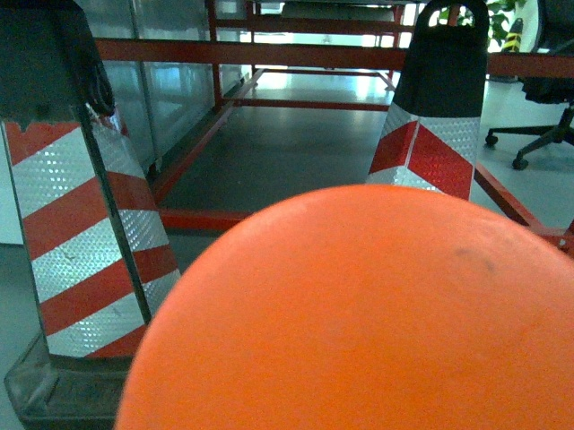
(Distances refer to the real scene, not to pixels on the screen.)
- Checking: how far is the spot at (433, 375) from the spot at (365, 293)?
- 2.0 cm
- Checking: how far is the spot at (150, 89) from the spot at (351, 235)?
- 142.5 cm
- Checking: how far is the spot at (220, 273) from the spot at (82, 412)?
- 67.9 cm
- How far back from the lens is the spot at (150, 89)?
- 131.2 cm
- Compare the spot at (422, 116) with the spot at (220, 273): which one is closer to the camera?
- the spot at (220, 273)
